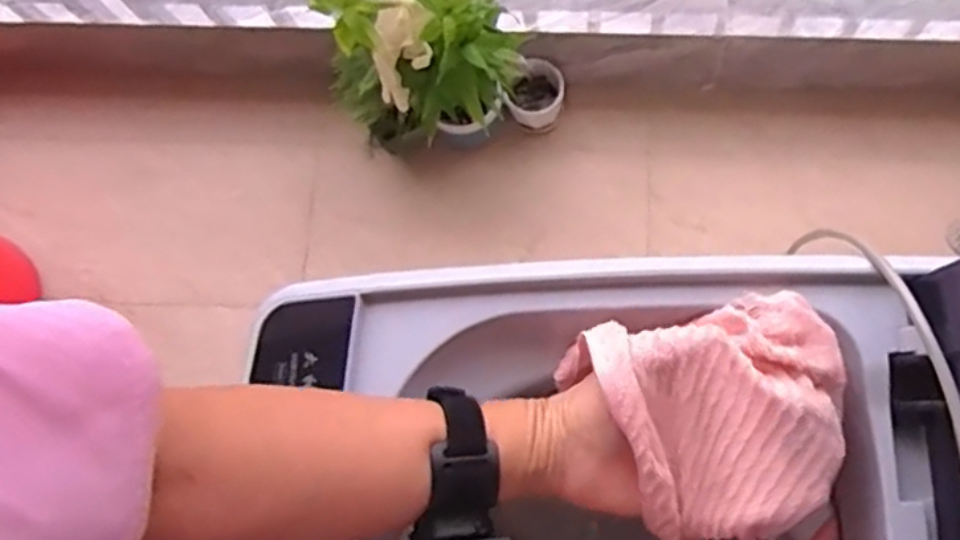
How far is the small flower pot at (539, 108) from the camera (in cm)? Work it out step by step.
Endpoints: (553, 64), (521, 127)
True size ≈ 12.7 cm
Apparent size = sqrt((553 - 521)^2 + (127 - 64)^2) = 71 px
Focal length ≈ 780 px
Distance = focal length * true size / apparent size = 780 * 12.7 / 71 = 139.5 cm
